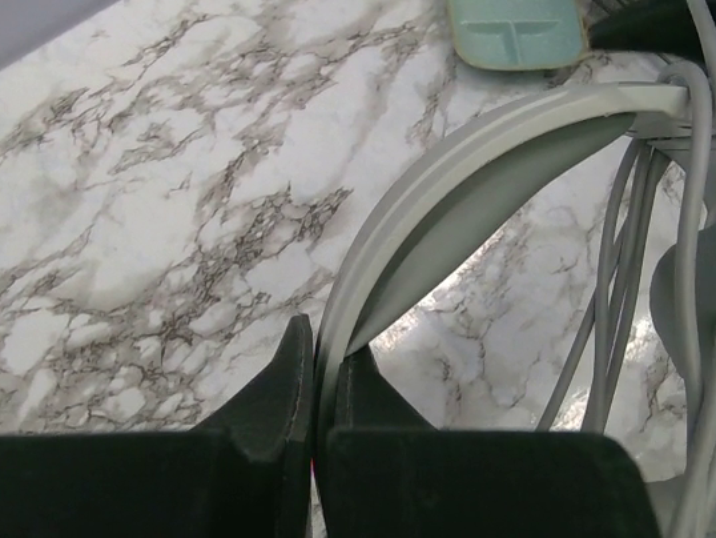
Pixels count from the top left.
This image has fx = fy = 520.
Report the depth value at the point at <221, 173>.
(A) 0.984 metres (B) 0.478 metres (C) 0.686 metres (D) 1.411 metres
B

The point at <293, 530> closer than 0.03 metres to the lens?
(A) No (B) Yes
A

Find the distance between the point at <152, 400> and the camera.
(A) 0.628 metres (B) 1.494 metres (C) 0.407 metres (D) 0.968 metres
C

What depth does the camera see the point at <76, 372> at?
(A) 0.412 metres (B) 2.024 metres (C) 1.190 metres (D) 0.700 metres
A

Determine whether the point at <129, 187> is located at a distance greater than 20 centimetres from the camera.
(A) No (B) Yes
B

